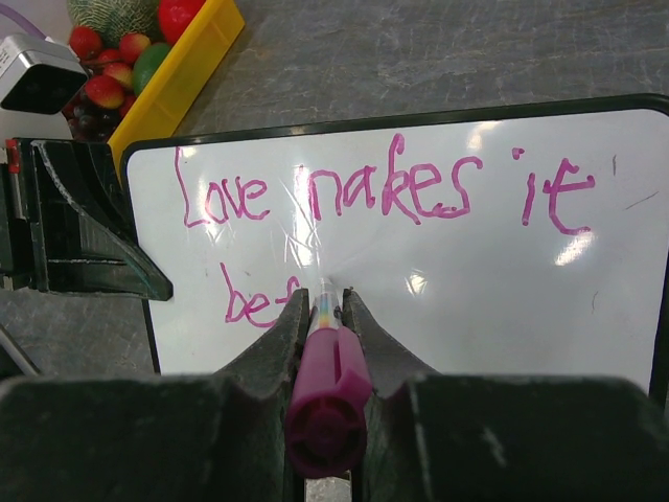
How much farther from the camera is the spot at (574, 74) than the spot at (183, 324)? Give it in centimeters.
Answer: 5
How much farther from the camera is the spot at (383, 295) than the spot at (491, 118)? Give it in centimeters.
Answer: 4
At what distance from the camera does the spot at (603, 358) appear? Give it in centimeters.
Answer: 18
